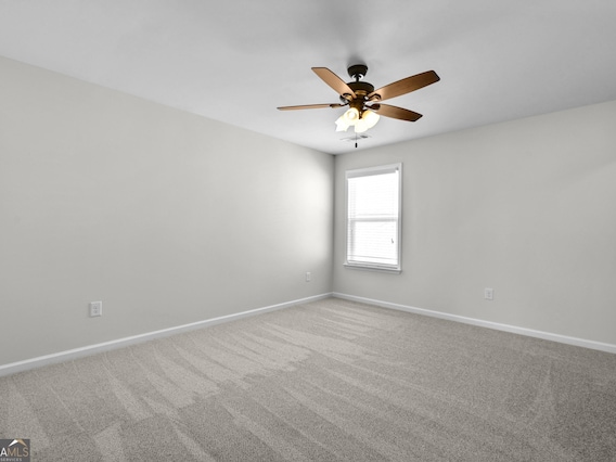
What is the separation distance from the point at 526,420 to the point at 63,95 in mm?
4005

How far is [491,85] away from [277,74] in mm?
1780

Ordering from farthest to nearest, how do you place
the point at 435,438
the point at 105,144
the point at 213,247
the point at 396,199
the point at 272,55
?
the point at 396,199
the point at 213,247
the point at 105,144
the point at 272,55
the point at 435,438

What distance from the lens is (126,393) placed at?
2180 mm

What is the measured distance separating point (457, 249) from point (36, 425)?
408 cm

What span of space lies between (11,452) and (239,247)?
2583 mm

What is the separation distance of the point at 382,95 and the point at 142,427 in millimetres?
2515

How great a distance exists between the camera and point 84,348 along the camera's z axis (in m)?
2.76

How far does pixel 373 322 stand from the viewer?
153 inches

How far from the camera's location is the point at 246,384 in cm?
232

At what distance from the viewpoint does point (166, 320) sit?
3.30 meters

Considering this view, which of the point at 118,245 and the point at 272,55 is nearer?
the point at 272,55

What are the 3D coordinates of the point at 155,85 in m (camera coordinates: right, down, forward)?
(-1.31, -1.26, 2.80)

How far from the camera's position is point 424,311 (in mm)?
4231

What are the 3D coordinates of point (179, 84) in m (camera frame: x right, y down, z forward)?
(-1.09, -1.25, 2.77)

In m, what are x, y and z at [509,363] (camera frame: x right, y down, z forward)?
(1.69, 1.11, 2.73)

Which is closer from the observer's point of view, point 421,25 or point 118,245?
point 421,25

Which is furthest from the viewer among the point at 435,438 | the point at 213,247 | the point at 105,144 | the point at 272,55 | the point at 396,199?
the point at 396,199

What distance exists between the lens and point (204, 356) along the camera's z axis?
9.24 ft

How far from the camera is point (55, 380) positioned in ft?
7.66

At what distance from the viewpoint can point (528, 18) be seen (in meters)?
1.87

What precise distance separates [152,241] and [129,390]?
55.8 inches

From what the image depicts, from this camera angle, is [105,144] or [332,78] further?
[105,144]
